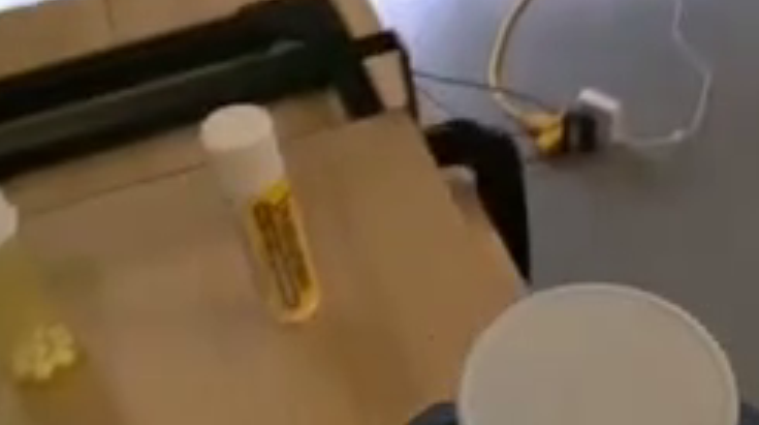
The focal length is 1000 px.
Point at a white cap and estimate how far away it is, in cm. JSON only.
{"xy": [596, 395], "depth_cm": 9.0}
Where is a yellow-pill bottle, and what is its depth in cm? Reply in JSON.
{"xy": [240, 131], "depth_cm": 26.0}
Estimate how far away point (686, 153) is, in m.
1.813
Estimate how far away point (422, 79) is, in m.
1.994
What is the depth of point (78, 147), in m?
0.594
